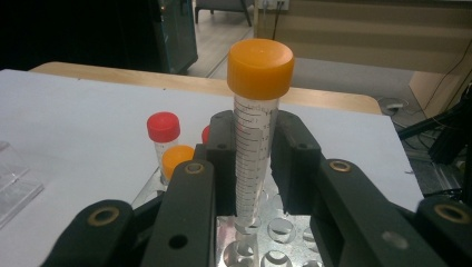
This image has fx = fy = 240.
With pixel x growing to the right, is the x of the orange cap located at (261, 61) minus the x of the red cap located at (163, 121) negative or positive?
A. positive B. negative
A. positive
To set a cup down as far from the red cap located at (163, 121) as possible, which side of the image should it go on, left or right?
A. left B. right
B. right
